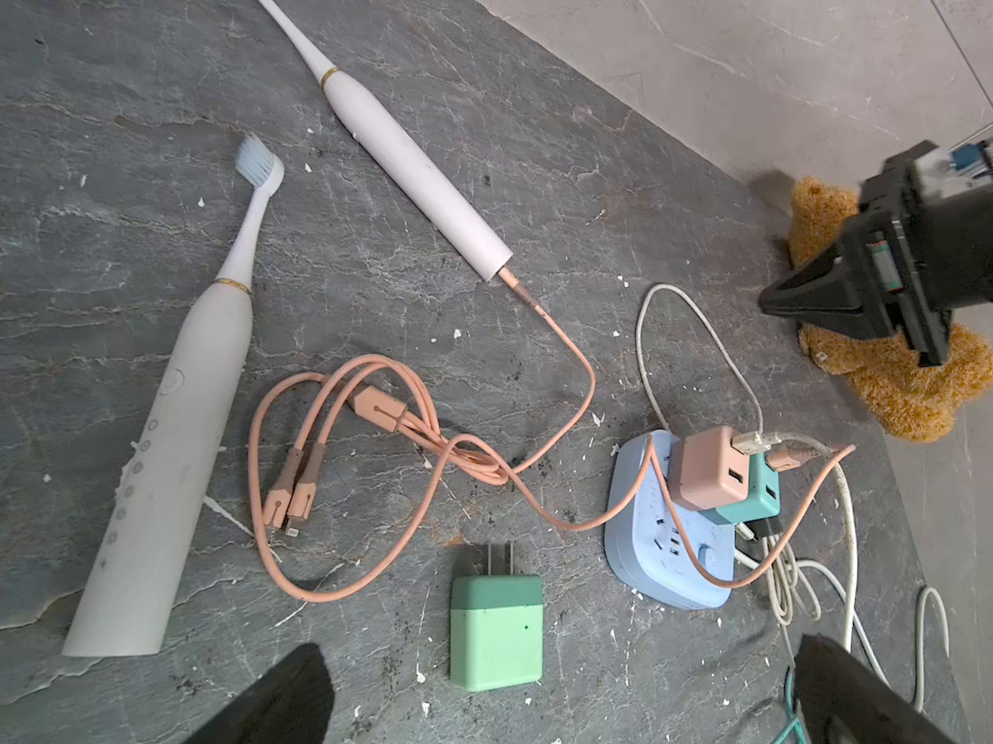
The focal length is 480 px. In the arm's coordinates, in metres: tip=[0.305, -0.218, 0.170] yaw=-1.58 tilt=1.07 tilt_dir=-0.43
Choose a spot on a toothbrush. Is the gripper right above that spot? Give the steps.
Toothbrush: at (165, 476)
Where the gripper would land: (354, 670)
Error right in the picture ≈ -0.083 m
Error up in the picture ≈ 0.059 m
Picture right, in the arm's axes = (cos(yaw), sin(yaw)) = (cos(-1.58), sin(-1.58)) = (-0.009, -1.000)
Picture up, in the arm's axes = (-sin(yaw), cos(yaw)) = (1.000, -0.009)
Move = error right × picture right + error up × picture up = -0.083 × (-0.009, -1.000) + 0.059 × (1.000, -0.009) = (0.060, 0.082) m
New position = tip + move = (0.305, -0.218) + (0.060, 0.082) = (0.365, -0.136) m
Distance to move = √(0.060² + 0.082²) = 0.102 m
Lined up (within 0.02 m)? 0.102 ≥ 0.02, so no
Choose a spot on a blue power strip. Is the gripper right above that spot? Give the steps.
Blue power strip: at (646, 554)
Where the gripper would land: (354, 670)
Error right in the picture ≈ 0.148 m
Error up in the picture ≈ 0.057 m
Picture right, in the arm's axes = (cos(yaw), sin(yaw)) = (cos(-1.58), sin(-1.58)) = (-0.009, -1.000)
Picture up, in the arm's axes = (-sin(yaw), cos(yaw)) = (1.000, -0.009)
Move = error right × picture right + error up × picture up = 0.148 × (-0.009, -1.000) + 0.057 × (1.000, -0.009) = (0.056, -0.149) m
New position = tip + move = (0.305, -0.218) + (0.056, -0.149) = (0.361, -0.367) m
Distance to move = √(0.056² + (-0.149)²) = 0.159 m
Lined up (within 0.02 m)? 0.159 ≥ 0.02, so no
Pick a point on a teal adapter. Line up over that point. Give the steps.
Teal adapter: at (761, 506)
Where the gripper would land: (354, 670)
Error right in the picture ≈ 0.202 m
Error up in the picture ≈ 0.082 m
Picture right, in the arm's axes = (cos(yaw), sin(yaw)) = (cos(-1.58), sin(-1.58)) = (-0.009, -1.000)
Picture up, in the arm's axes = (-sin(yaw), cos(yaw)) = (1.000, -0.009)
Move = error right × picture right + error up × picture up = 0.202 × (-0.009, -1.000) + 0.082 × (1.000, -0.009) = (0.080, -0.203) m
New position = tip + move = (0.305, -0.218) + (0.080, -0.203) = (0.385, -0.421) m
Distance to move = √(0.080² + (-0.203)²) = 0.218 m
Lined up before the move (within 0.02 m)? 0.218 ≥ 0.02, so no
